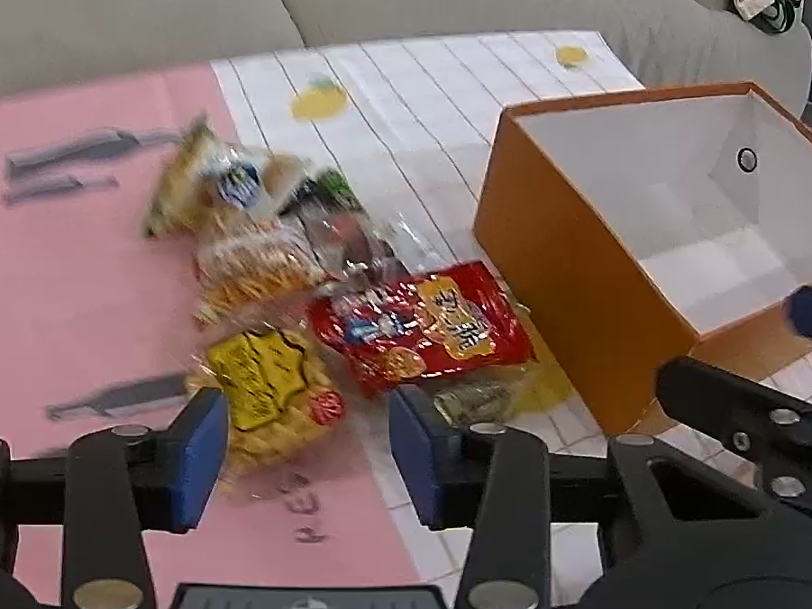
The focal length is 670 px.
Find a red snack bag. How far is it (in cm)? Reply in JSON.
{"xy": [451, 322], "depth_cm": 41.0}
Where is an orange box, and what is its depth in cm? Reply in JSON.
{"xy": [652, 228], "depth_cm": 53.1}
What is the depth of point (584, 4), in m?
0.862
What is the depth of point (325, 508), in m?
0.356
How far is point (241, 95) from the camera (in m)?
0.648
